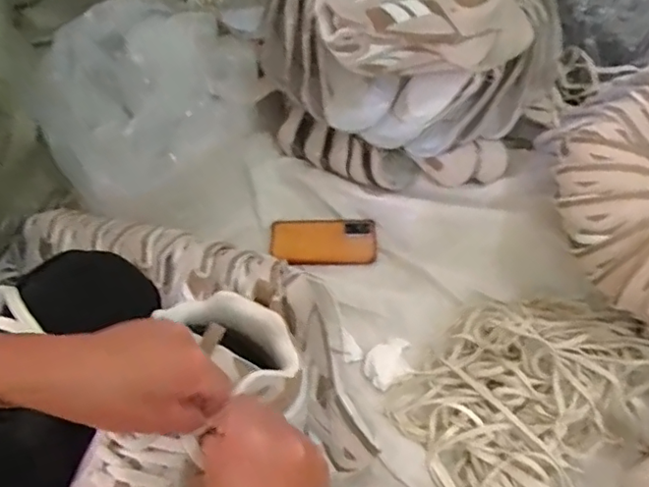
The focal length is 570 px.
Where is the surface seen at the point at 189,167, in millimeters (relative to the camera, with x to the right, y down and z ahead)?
(-207, -117, 871)

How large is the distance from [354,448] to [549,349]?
28.4cm

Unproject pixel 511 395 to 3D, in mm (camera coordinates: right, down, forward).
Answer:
(232, 188, 703)

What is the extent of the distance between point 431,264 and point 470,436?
0.271m

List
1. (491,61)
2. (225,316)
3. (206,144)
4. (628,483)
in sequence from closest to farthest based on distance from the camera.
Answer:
(225,316), (628,483), (491,61), (206,144)

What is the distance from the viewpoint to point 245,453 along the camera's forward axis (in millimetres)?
301

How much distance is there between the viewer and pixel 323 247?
901mm

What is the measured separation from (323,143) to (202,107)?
0.674 ft

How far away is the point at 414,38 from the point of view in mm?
705

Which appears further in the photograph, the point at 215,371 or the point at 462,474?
the point at 462,474

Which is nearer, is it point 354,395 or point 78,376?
point 78,376

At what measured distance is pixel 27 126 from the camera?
700mm

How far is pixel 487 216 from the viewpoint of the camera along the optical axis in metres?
0.836

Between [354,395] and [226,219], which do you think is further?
[226,219]

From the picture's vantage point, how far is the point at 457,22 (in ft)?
2.247

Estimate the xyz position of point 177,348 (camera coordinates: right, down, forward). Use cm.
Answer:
(-8.3, 5.9, 32.0)

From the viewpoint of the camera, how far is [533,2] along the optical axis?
87.5 centimetres

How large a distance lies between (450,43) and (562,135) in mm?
222

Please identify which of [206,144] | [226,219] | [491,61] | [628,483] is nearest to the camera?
[628,483]

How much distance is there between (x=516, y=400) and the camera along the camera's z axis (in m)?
0.700

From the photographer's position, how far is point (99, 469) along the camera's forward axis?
1.174 feet

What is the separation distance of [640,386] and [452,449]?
9.42 inches

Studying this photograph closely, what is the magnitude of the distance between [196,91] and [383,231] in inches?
13.57
